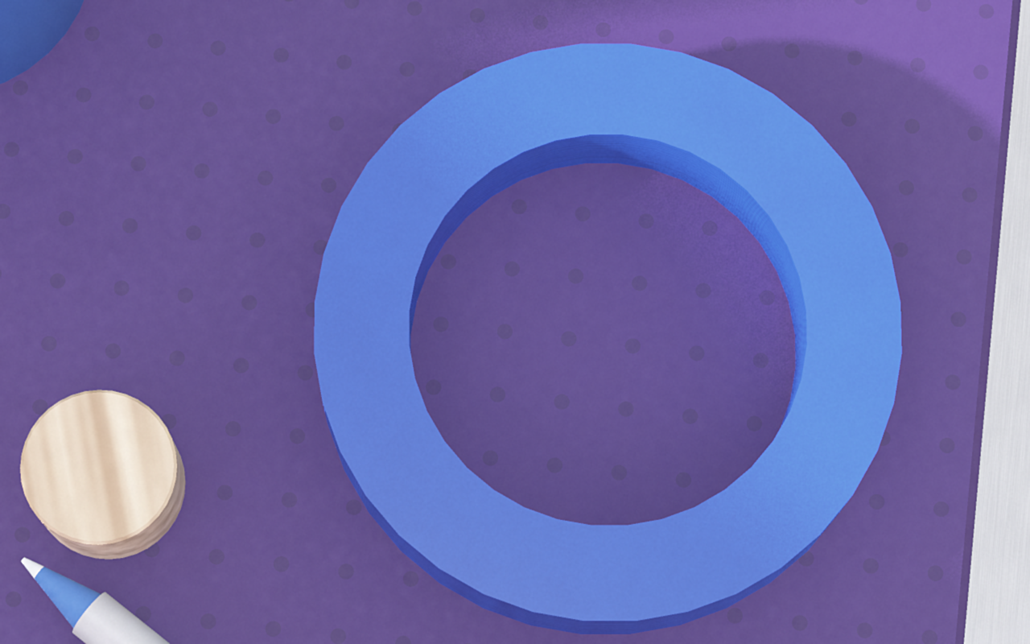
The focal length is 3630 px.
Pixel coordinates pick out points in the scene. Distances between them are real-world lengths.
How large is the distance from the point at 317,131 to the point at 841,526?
0.13 m

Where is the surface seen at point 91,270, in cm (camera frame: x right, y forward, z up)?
(-8.4, 71.6, 1.0)

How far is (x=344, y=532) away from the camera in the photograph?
707mm

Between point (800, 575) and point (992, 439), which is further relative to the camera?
point (992, 439)

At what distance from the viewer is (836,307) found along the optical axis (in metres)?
0.69

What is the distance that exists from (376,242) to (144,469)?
6.2 cm

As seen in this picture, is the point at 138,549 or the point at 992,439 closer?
the point at 138,549

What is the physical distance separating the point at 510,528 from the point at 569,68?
3.55 inches

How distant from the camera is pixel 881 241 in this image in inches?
27.36

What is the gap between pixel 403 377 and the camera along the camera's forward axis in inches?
27.11

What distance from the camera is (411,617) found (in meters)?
0.70

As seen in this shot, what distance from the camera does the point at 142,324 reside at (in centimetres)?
71.4

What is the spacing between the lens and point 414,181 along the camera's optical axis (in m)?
0.70

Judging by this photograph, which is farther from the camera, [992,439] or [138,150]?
[992,439]

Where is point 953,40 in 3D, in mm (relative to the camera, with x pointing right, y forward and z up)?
(88, 728, 56)

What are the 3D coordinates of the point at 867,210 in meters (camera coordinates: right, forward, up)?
(0.068, 0.696, 0.021)

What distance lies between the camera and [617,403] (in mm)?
713

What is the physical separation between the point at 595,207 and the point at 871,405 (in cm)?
7.2

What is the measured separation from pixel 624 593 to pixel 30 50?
0.16 m

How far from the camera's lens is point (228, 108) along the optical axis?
72.3 cm

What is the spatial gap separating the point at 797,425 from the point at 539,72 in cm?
8.4
